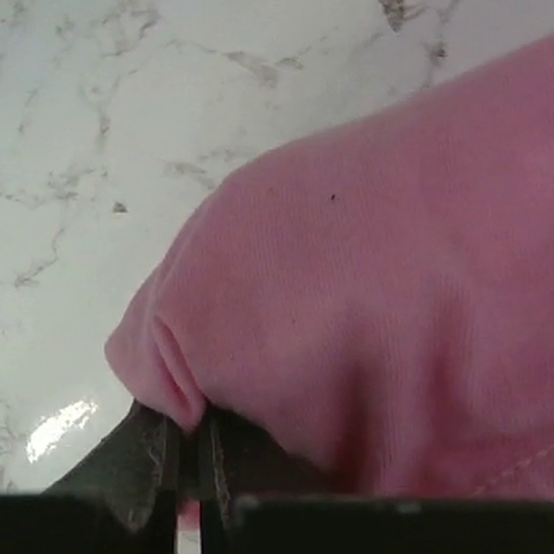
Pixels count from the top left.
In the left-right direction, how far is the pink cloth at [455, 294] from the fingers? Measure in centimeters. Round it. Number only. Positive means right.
5
